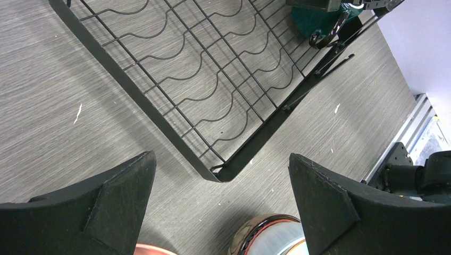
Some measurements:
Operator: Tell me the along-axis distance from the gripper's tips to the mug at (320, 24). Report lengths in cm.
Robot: 29.8 centimeters.
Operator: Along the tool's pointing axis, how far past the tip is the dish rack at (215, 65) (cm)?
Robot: 20.0 centimeters.
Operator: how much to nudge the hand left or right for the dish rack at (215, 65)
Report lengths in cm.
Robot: Left 1.1 centimeters.
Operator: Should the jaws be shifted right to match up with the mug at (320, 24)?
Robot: Yes.
